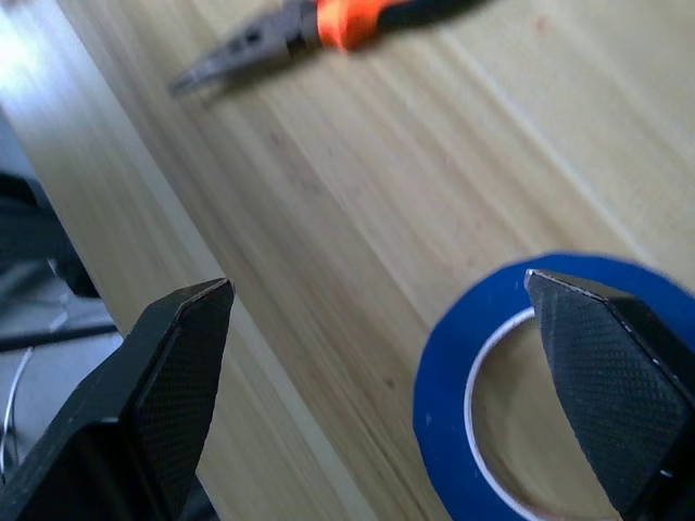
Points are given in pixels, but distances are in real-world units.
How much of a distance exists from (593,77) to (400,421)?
157 millimetres

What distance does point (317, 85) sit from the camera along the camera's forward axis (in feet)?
0.624

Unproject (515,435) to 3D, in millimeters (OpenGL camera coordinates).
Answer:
(60, -61, -147)

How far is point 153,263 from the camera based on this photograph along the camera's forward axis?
0.188 metres

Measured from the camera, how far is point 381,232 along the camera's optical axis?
0.173m

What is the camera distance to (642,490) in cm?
6.4

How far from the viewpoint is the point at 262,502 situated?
0.162 metres

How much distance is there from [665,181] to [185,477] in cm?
18.4

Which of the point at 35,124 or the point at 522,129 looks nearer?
the point at 522,129

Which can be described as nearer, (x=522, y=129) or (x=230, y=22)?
(x=522, y=129)

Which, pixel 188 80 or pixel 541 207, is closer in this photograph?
pixel 541 207

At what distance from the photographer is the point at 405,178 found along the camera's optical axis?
6.93 inches

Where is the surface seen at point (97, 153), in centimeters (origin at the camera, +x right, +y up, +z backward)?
(-11.8, 5.1, -20.4)

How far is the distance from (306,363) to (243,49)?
5.46 inches

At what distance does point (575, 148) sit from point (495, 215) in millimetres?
41

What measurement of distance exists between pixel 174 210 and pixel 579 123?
0.570ft

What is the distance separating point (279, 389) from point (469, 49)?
0.162m

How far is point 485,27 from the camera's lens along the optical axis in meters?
0.183

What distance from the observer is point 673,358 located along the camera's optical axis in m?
0.063

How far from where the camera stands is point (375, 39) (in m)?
0.190

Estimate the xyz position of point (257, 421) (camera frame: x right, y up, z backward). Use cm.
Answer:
(-3.3, -6.3, -16.7)
